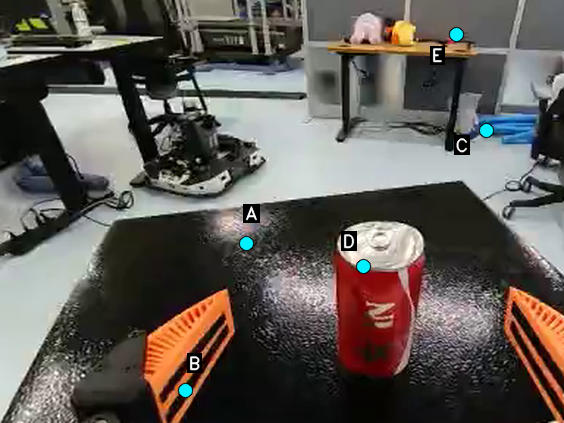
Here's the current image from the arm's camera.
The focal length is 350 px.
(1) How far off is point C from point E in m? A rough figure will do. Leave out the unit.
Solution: 0.8
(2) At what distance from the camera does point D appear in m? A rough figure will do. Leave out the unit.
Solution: 0.2
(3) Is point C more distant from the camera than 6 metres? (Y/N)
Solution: N.
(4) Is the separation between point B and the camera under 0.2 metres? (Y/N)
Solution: Y.
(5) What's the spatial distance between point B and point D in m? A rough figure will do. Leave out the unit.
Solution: 0.1
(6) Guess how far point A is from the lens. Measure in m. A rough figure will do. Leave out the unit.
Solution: 0.4
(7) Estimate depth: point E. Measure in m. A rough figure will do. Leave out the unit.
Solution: 2.6
